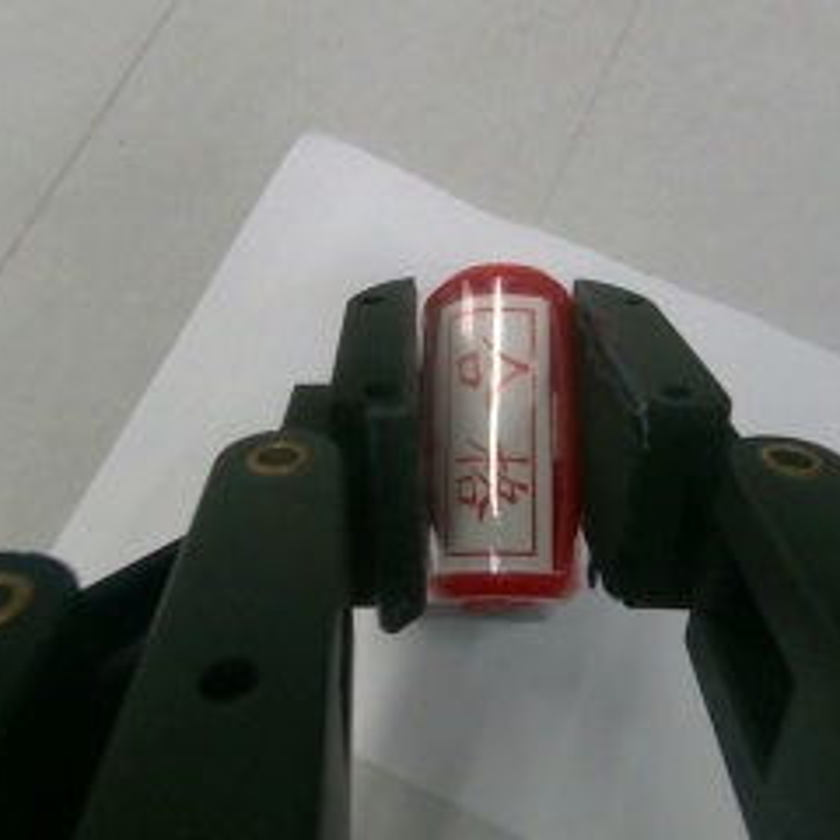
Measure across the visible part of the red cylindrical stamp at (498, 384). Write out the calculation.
True size ≈ 4.8 cm
Endpoints: (495, 264), (504, 607)
Size in the image = √((504 − 495)² + (607 − 264)²) = 343 px
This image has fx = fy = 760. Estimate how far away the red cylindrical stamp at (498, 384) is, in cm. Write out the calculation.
Distance from the camera = focal length × true size / size in the image = 760 × 4.8 / 343 = 10.6 cm
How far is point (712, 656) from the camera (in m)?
0.08
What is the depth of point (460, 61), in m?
0.16
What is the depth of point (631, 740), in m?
0.13
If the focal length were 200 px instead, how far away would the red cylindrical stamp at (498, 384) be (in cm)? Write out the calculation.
Distance from the camera = focal length × true size / size in the image = 200 × 4.8 / 343 = 2.8 cm
